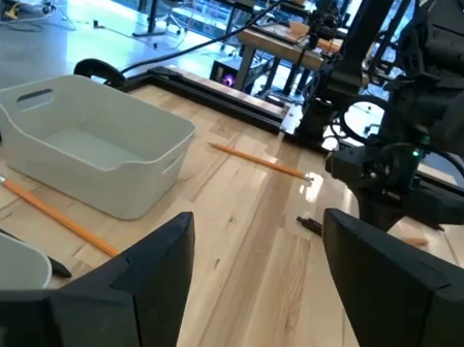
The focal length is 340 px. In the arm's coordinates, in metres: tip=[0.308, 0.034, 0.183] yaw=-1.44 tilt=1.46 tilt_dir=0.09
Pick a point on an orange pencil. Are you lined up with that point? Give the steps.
Orange pencil: at (56, 215)
Spot straight below the gripper: below the image
Offset right in the image ~ -0.132 m
Offset up in the image ~ 0.187 m
Image right, in the arm's axes = (cos(yaw), sin(yaw)) = (cos(-1.44), sin(-1.44)) = (0.130, -0.991)
Image up, in the arm's axes = (-sin(yaw), cos(yaw)) = (0.991, 0.130)
Move = offset right * image right + offset up * image up = -0.132 * (0.130, -0.991) + 0.187 * (0.991, 0.130) = (0.168, 0.155) m
Target = tip + move = (0.308, 0.034) + (0.168, 0.155) = (0.476, 0.189) m
Length of the move = sqrt(0.168**2 + 0.155**2) = 0.229 m
Lined up (within 0.02 m)? 0.229 >= 0.02, so no
